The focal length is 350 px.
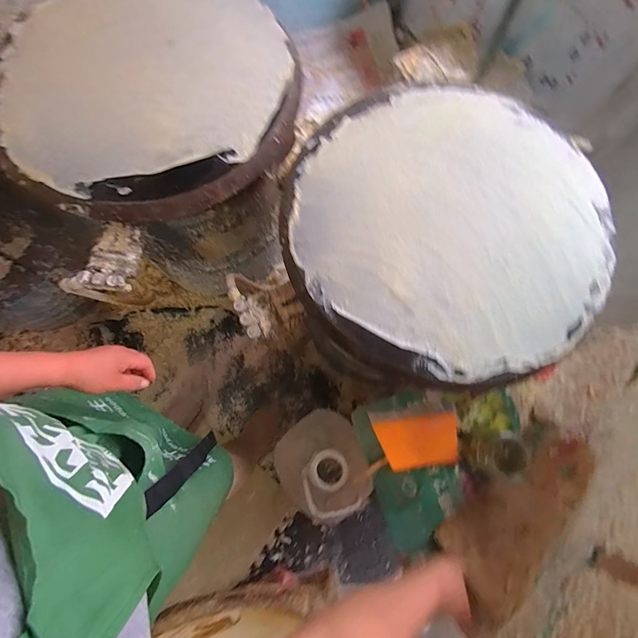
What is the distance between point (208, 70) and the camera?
715 mm

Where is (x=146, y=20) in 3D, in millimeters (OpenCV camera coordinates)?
(-374, -646, 753)

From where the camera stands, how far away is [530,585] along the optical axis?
0.566 metres

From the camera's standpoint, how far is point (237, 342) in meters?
1.379

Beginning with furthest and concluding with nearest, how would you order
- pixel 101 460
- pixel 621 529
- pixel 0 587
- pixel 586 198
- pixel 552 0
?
pixel 552 0 > pixel 586 198 > pixel 621 529 > pixel 101 460 > pixel 0 587

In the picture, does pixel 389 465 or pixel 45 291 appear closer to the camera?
pixel 389 465

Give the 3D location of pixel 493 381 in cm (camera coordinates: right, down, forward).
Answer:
(30.1, 10.8, 60.1)

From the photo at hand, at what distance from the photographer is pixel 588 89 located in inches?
43.73

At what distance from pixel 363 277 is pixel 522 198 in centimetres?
34.9

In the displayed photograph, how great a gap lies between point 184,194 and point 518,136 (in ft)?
2.222

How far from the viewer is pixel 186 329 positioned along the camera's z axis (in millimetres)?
1382

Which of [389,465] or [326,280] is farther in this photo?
[389,465]

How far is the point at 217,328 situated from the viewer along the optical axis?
1.389 meters

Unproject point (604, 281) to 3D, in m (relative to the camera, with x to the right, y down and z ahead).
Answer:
(0.531, -0.070, 0.648)

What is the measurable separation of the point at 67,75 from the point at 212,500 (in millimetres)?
905

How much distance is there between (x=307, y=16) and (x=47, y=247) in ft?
4.831

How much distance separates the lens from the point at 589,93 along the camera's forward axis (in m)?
1.114

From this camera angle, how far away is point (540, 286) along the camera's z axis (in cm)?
63.1

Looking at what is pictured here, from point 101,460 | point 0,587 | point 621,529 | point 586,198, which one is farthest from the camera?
point 586,198

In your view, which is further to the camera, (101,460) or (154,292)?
(154,292)

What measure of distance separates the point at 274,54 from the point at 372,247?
486mm

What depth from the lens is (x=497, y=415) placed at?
2.632ft

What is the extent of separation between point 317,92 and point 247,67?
3.463 feet
